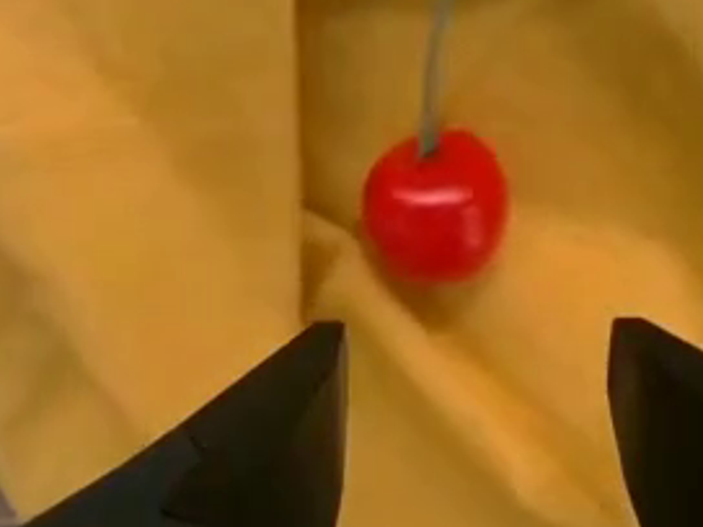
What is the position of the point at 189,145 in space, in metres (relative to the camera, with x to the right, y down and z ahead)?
(-0.025, -0.019, 0.134)

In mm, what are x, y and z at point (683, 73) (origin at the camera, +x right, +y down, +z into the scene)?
(53, -31, 130)

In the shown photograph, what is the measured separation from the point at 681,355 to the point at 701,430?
0.015m

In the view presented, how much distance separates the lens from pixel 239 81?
0.127 m

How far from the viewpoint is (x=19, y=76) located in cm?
12.6

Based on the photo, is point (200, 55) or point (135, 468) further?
point (200, 55)

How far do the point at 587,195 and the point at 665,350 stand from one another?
0.187ft

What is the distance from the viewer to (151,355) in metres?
0.141

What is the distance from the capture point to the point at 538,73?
0.135 m

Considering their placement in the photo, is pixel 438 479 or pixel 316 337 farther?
pixel 438 479

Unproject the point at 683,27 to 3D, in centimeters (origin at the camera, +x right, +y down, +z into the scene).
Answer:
(5.2, -3.7, 12.6)

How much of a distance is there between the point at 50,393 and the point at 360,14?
104 millimetres

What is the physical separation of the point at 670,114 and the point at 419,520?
106 mm

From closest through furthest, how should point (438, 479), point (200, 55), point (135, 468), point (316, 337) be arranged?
point (135, 468) → point (316, 337) → point (200, 55) → point (438, 479)

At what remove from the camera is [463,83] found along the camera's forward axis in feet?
0.453

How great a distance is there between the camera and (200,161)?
0.135m

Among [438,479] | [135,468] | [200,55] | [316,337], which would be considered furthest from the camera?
[438,479]

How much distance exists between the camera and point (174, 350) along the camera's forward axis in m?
0.143

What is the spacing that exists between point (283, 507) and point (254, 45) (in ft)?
0.238

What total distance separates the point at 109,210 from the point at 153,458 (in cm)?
7.3

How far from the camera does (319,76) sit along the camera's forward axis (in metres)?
0.140

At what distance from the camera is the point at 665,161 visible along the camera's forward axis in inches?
5.44
